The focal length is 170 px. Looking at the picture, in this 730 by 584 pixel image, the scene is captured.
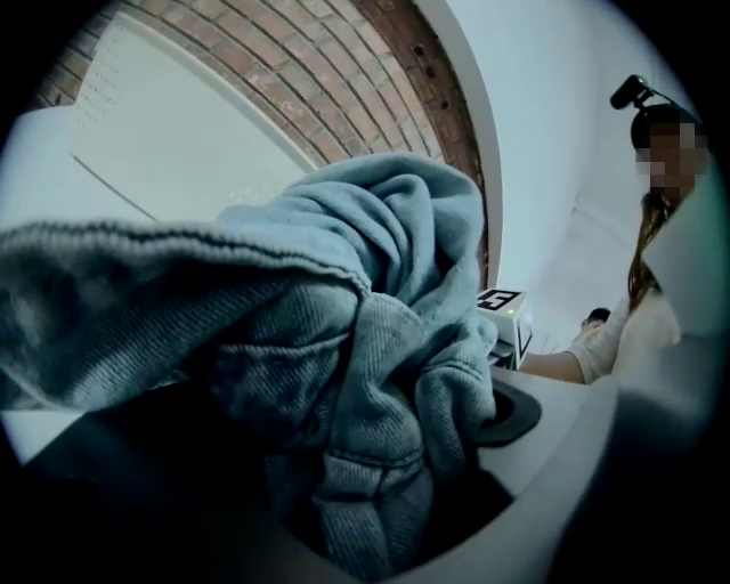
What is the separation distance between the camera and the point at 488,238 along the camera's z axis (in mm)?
854

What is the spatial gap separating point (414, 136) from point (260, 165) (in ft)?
1.507

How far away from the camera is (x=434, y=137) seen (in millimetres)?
435

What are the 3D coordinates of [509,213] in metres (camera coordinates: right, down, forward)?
(0.685, -0.349, 0.621)

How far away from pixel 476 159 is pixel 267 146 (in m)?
0.750

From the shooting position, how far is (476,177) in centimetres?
59.1

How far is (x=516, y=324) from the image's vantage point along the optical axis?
0.128 meters

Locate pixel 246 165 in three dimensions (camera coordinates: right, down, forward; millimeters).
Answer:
(-219, -233, 249)

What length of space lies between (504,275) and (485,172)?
35.98 inches

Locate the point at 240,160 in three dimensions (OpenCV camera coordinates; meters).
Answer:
(-0.230, -0.242, 0.238)

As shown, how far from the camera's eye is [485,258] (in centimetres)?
107.1

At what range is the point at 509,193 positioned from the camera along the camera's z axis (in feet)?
1.743

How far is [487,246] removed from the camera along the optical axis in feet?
3.215

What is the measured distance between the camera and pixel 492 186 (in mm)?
547

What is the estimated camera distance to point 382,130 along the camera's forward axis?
0.386 m

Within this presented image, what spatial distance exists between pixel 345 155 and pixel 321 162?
0.070 meters
